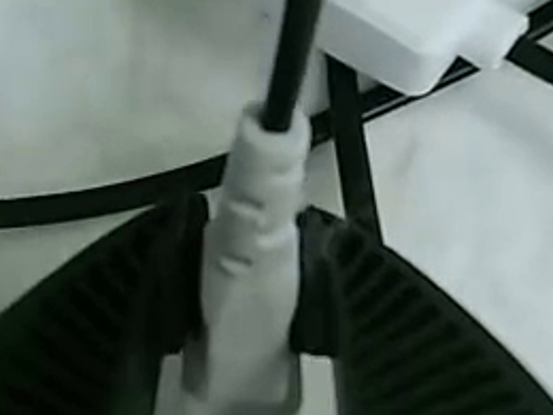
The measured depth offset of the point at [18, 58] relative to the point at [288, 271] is 6.7 cm.
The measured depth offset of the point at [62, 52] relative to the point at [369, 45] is 2.5 cm.
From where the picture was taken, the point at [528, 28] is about 17.0 cm away.
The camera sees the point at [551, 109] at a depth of 17.0 cm.
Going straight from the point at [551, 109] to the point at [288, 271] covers 7.3 cm.
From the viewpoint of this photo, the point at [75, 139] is 18.0 cm away.
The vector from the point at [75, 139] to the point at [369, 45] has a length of 5.9 cm.
